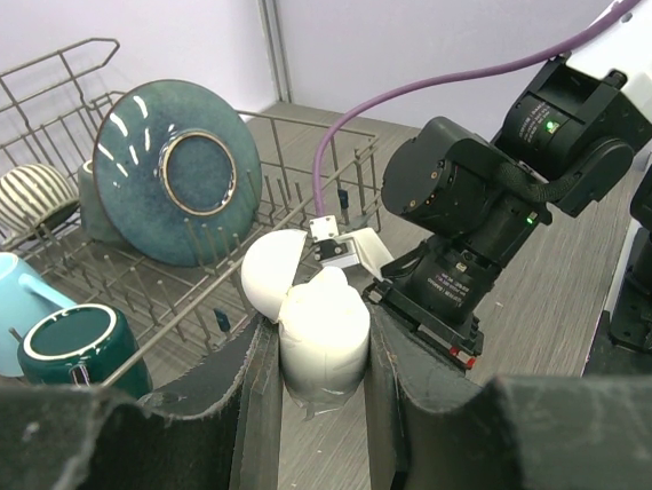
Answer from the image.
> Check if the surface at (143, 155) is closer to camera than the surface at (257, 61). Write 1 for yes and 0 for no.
1
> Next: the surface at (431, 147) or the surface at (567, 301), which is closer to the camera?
surface at (431, 147)
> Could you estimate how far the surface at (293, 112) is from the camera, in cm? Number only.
95.7
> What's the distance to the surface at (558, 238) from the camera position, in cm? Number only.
56.2
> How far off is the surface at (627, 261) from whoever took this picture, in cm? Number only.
51.7
